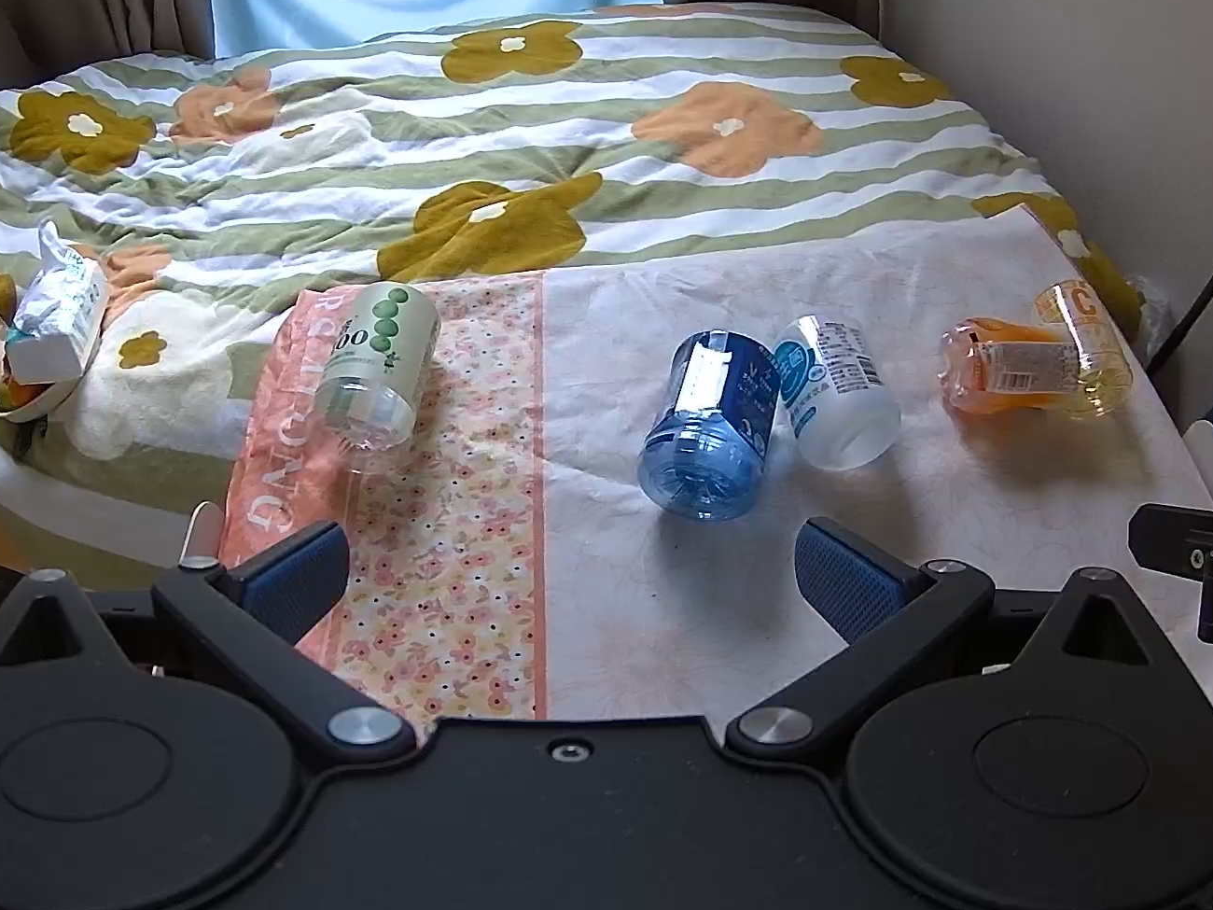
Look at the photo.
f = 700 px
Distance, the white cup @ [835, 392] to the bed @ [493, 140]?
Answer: 79.8 centimetres.
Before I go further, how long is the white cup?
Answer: 9.1 centimetres.
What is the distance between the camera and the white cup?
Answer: 34.4 centimetres.
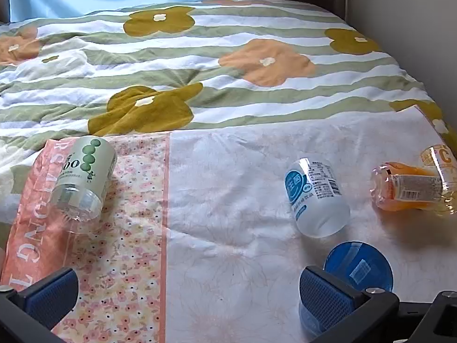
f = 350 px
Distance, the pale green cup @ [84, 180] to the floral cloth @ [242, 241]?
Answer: 18.5 centimetres.
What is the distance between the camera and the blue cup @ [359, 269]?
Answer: 25.0 centimetres.
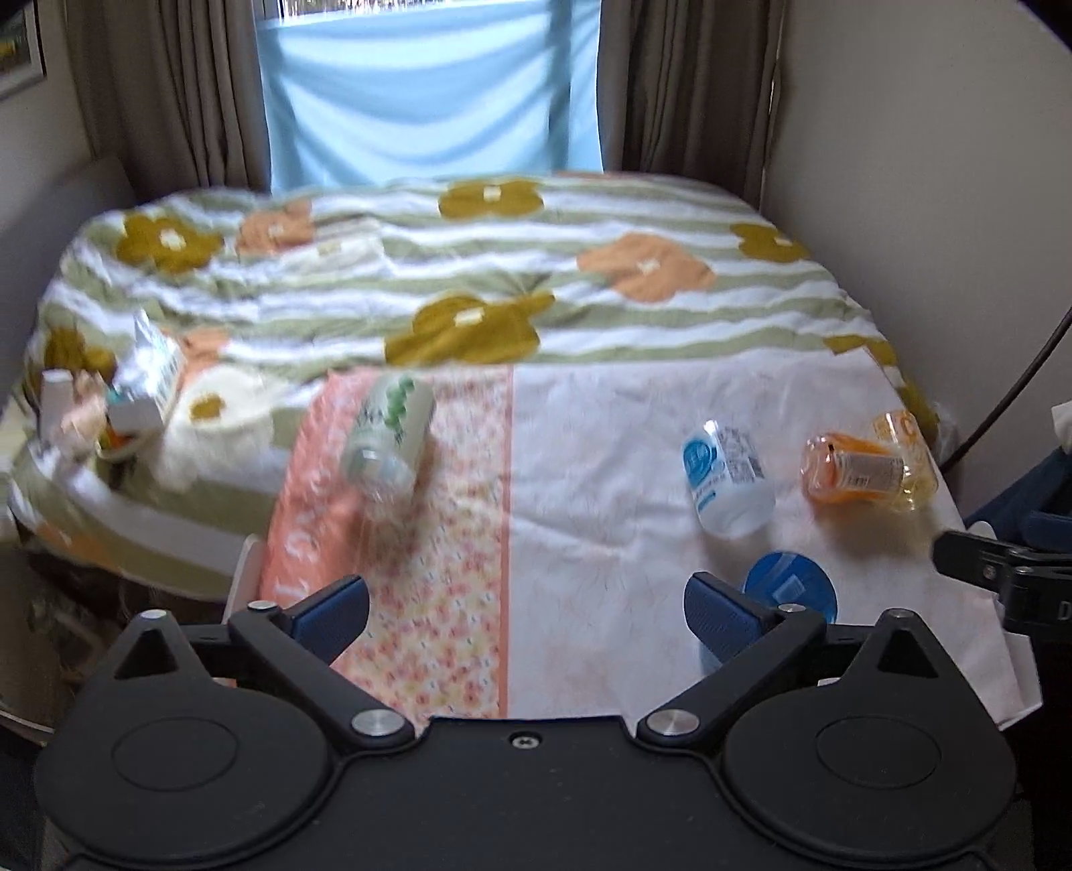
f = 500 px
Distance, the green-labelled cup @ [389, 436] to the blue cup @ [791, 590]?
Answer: 28.9 centimetres.
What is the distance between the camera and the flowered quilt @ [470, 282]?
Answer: 91.6 centimetres.
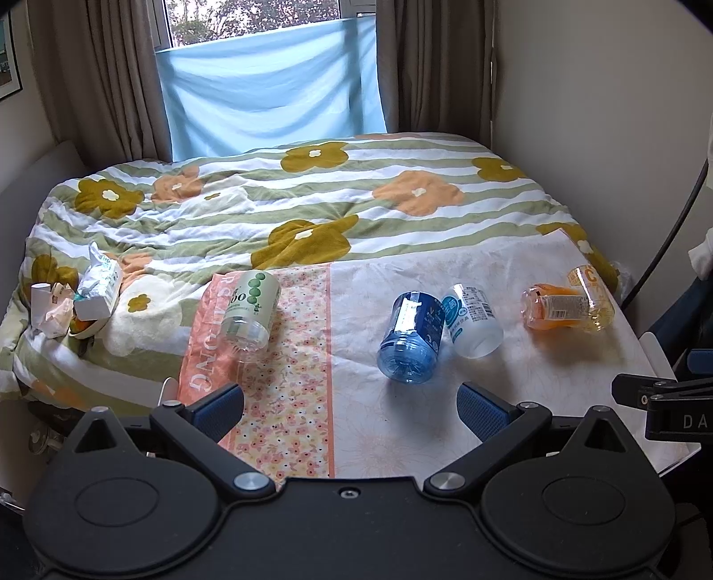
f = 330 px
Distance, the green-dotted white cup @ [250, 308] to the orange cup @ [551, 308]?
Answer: 36.2 centimetres.
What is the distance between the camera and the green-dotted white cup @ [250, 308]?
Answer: 37.5 centimetres.
